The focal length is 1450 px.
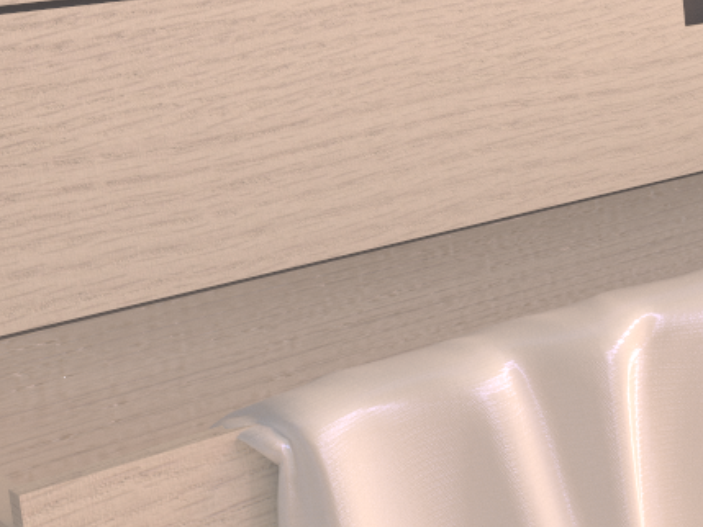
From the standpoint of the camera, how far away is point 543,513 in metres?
0.54

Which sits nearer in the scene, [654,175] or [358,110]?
[358,110]

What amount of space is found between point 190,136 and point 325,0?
10 cm

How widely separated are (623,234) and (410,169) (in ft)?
1.05

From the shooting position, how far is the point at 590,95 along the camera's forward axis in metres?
0.83

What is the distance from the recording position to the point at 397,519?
20.2 inches

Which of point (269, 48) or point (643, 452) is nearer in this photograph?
point (643, 452)

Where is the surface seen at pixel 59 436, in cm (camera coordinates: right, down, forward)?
(-16, 10, 83)

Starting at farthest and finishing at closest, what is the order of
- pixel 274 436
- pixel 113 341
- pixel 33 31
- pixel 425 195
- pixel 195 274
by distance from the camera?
pixel 113 341
pixel 425 195
pixel 195 274
pixel 33 31
pixel 274 436

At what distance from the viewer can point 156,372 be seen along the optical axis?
0.86 m

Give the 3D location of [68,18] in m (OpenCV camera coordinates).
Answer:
(-0.13, -0.11, 0.66)

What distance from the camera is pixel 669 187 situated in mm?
1060

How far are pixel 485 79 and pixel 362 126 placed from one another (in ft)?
0.28

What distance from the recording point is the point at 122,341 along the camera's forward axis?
33.2 inches

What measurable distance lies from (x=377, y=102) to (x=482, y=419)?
10.7 inches

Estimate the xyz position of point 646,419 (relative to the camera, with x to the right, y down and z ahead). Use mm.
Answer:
(116, 61, 578)

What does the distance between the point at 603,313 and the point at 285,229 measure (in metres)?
0.22

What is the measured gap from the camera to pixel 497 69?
31.2 inches

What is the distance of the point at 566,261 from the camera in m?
1.01

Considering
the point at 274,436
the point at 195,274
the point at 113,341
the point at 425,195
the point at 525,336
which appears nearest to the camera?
the point at 274,436

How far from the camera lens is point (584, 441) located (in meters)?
0.55

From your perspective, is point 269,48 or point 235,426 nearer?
point 235,426

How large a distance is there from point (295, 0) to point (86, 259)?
0.17 metres
